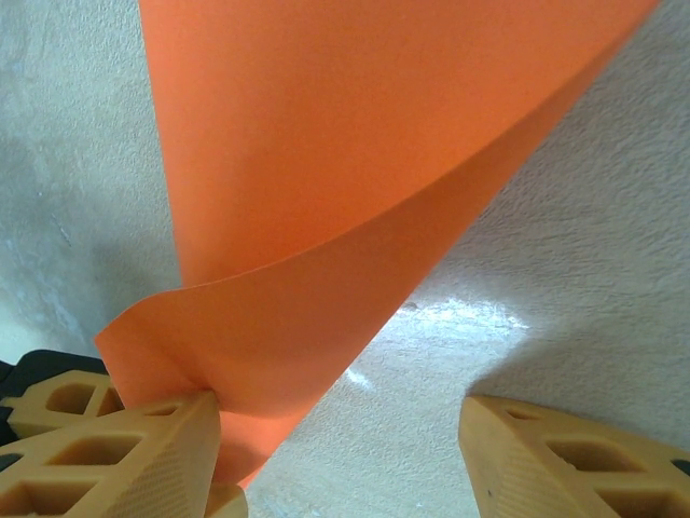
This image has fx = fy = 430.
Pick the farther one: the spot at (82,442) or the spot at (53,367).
The spot at (53,367)
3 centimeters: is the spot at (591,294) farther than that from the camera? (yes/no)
Yes
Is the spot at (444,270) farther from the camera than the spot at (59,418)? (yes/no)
No
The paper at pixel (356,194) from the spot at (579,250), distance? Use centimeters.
3.8 centimeters
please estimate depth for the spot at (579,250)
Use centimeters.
6.6 centimeters
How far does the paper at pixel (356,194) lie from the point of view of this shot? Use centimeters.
7.7 centimeters
